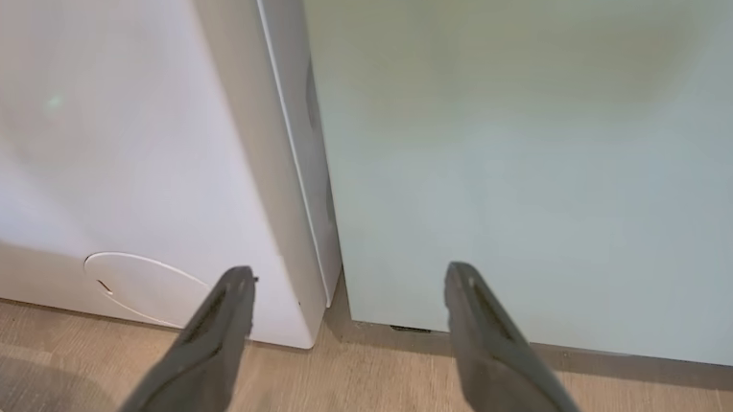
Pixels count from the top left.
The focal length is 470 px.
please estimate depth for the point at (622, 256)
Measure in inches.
9.3
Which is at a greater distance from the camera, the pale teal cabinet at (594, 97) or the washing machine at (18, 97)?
washing machine
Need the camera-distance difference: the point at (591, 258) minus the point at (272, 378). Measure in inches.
-6.0
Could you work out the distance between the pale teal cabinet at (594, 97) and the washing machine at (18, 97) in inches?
9.5
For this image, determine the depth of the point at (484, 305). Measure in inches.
3.5
